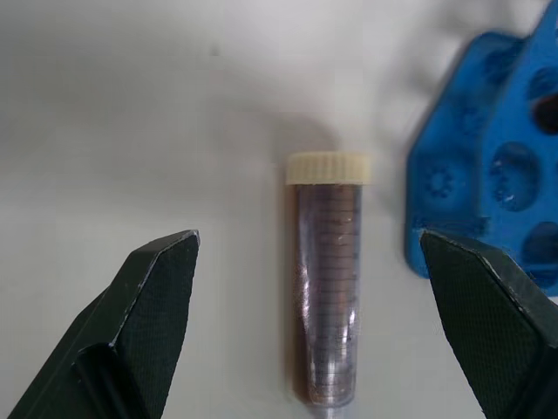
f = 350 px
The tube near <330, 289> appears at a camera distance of 14.6 cm.
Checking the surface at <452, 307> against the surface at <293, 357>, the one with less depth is the surface at <452, 307>.
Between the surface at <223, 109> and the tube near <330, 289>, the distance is 8.9 cm.
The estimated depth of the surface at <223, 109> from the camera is 14.7 cm.
